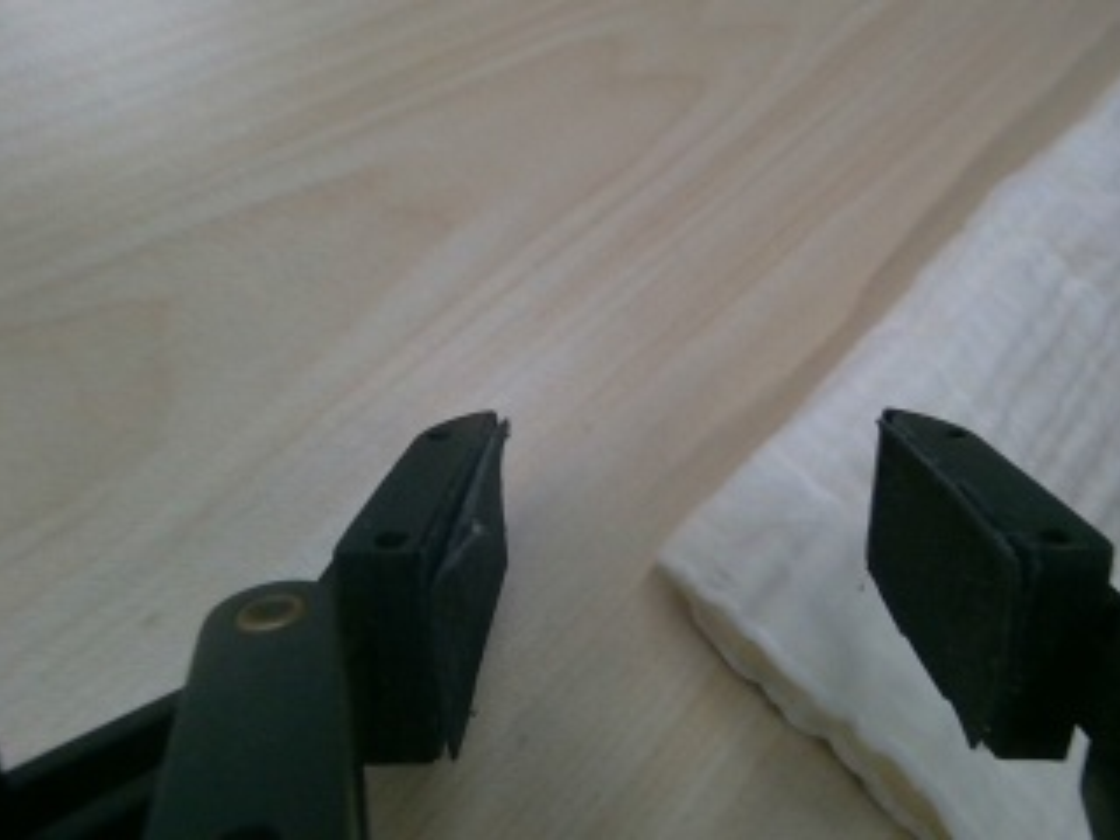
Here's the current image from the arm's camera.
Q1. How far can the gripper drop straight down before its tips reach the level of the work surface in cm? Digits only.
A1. 2.5

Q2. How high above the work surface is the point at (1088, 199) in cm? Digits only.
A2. 1.7

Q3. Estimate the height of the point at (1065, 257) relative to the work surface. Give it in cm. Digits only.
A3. 1.7

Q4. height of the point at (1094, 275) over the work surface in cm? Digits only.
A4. 1.6

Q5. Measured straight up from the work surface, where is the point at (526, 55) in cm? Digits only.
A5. 0.0

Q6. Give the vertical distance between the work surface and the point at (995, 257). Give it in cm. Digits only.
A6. 1.6

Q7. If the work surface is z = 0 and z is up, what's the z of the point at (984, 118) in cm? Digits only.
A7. 0.0

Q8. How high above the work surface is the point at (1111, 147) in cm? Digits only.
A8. 1.8

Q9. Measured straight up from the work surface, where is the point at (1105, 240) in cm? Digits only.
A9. 1.6

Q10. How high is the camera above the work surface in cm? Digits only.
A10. 12.3

